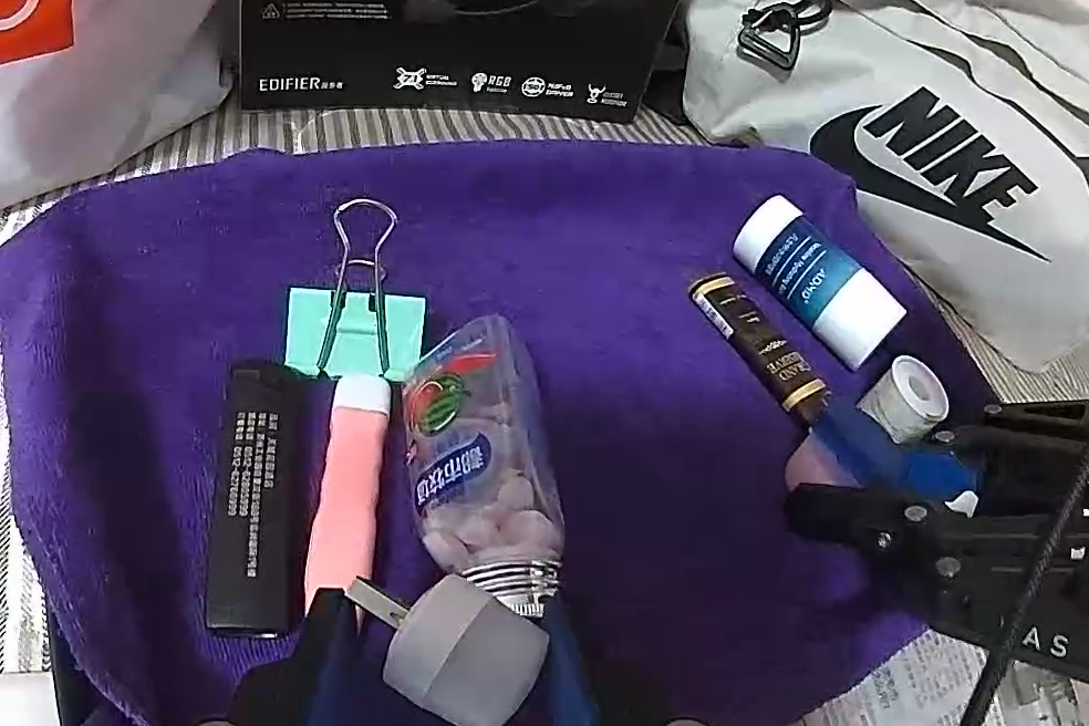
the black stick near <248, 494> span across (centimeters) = 2.5
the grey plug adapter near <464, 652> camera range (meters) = 0.099
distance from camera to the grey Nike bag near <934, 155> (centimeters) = 25.4
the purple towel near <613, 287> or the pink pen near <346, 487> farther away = purple towel
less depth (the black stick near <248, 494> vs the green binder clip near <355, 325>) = black stick
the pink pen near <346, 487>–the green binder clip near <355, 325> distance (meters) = 0.052
